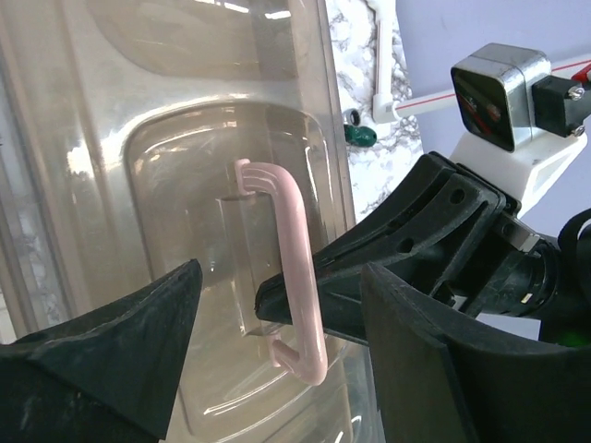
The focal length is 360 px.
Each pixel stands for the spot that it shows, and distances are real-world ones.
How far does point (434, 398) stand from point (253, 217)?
0.145 meters

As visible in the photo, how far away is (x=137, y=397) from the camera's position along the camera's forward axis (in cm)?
8.7

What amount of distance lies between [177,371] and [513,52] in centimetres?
19.1

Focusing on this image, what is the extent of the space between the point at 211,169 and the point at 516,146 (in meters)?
0.149

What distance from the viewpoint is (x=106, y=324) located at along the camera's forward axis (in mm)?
83

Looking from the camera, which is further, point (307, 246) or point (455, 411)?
point (307, 246)

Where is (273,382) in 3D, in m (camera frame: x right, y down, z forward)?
(-0.015, 0.098, 0.224)

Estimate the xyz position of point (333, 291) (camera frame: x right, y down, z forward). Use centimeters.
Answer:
(1.9, 3.4, 18.8)

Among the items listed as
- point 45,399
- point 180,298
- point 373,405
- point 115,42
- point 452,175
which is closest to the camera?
point 45,399

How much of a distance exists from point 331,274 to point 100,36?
0.146 m

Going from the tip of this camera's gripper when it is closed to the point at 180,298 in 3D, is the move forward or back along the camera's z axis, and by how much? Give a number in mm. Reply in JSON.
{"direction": "back", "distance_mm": 29}

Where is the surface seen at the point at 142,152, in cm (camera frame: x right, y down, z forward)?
(-7.0, -3.3, 16.1)

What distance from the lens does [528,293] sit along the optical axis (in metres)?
0.202

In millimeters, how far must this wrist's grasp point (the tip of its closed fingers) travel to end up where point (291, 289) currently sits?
22

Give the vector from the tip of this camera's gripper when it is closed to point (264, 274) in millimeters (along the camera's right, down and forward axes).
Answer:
(-13, 9, 58)

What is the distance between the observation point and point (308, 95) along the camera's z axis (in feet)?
0.754

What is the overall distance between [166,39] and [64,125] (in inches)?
2.42

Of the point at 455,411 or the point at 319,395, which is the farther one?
the point at 319,395

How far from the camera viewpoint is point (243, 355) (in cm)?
20.7

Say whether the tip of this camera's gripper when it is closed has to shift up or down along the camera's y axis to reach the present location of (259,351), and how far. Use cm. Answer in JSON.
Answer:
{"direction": "down", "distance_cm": 5.6}

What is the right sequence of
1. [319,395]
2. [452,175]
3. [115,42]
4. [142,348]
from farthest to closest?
1. [319,395]
2. [452,175]
3. [115,42]
4. [142,348]

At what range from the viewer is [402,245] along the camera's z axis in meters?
0.177

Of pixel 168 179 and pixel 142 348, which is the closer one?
pixel 142 348

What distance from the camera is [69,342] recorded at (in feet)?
0.210

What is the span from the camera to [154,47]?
0.162 metres

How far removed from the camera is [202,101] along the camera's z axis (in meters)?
0.179

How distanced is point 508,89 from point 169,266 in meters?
0.172
